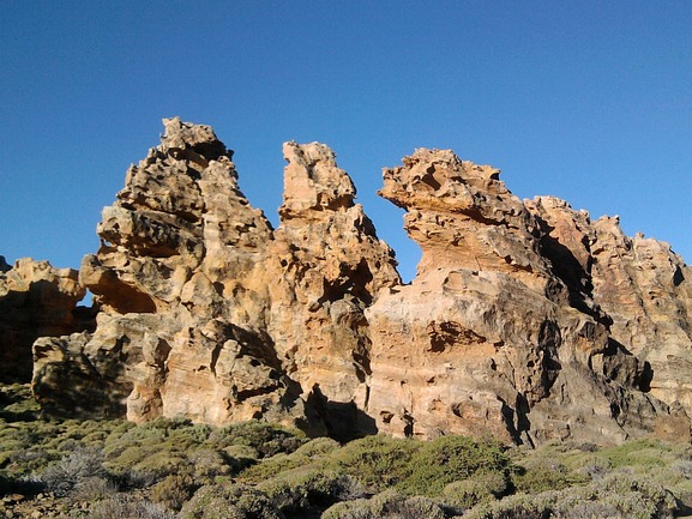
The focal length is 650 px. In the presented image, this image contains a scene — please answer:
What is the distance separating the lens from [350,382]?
26823 mm

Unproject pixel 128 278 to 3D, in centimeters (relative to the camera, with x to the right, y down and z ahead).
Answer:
(-987, 87, 2961)

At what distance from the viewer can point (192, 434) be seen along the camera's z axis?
66.0 ft

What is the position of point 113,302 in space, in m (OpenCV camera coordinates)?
(-11.00, 2.04, 30.77)

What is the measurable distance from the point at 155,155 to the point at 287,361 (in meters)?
14.0

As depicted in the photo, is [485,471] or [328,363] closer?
[485,471]

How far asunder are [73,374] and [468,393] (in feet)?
50.2

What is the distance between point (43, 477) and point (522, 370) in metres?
17.1

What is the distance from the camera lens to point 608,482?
42.1 feet

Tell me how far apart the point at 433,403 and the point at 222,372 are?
7658mm

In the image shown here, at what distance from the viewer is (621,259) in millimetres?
34392

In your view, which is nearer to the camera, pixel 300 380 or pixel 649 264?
pixel 300 380

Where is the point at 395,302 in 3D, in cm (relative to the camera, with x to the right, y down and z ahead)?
(203, 179, 2706)

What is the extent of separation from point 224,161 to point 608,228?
21499 mm

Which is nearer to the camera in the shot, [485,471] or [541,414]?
[485,471]

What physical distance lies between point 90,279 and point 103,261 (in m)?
1.23

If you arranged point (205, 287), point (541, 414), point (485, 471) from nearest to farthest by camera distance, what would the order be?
point (485, 471) → point (541, 414) → point (205, 287)

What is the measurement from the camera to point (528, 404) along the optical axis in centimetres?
2436

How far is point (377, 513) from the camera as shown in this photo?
1068 centimetres

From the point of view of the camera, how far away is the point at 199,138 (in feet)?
121

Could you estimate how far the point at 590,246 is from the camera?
35600 mm

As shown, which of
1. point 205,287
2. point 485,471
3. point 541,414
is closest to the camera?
point 485,471

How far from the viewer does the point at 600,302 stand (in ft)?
107
